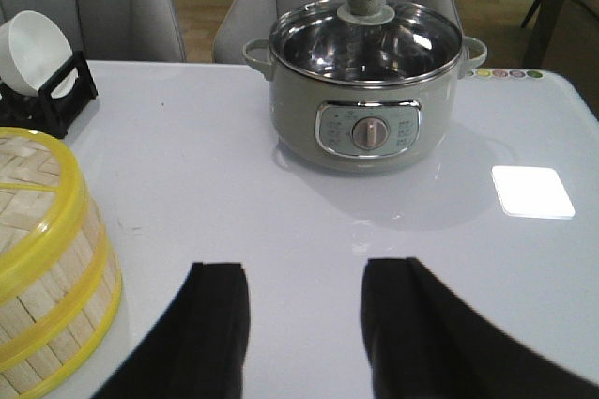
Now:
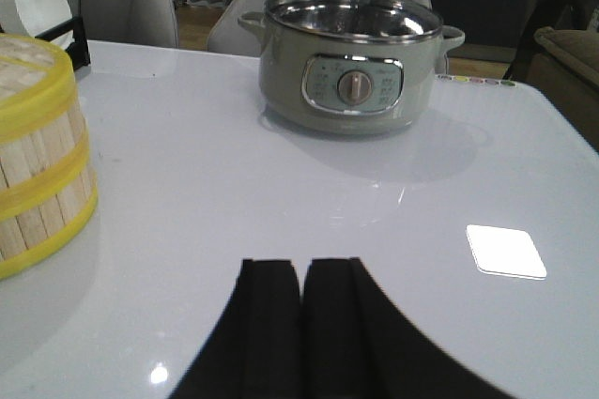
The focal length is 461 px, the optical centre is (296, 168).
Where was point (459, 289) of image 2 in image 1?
hidden
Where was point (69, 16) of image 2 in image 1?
[70, 52]
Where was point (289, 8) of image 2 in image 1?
[293, 29]
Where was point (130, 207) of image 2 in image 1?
[154, 289]
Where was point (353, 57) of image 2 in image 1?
[366, 104]
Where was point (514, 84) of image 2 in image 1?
[541, 73]
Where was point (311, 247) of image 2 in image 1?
[336, 330]
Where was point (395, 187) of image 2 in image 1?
[418, 237]
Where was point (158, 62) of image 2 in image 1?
[165, 84]
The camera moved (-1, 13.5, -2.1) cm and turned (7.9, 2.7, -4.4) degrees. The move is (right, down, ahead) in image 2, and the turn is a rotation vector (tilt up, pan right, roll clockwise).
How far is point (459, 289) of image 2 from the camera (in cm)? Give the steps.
Match in image 1: hidden, so can't triangulate
Depth by eye ≈ 39.4 cm
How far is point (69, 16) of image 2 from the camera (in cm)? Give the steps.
Match in image 1: (70, 52)
Lens distortion: small
Corrected for the turn = (70, 52) rotated by (-7.9, -2.7, 4.4) degrees = (56, 98)
Parallax in y = 98 - 16 = 82 px
Pixels from centre = 98 - 168 = -70 px
Depth = (focal length · move down - pixels from centre · move ahead) / parallax = (461 · 13.5 - (-70) · (-2.1)) / 82 = (6223.5 - 147) / 82 = 6076.5 / 82 = 74.1 cm
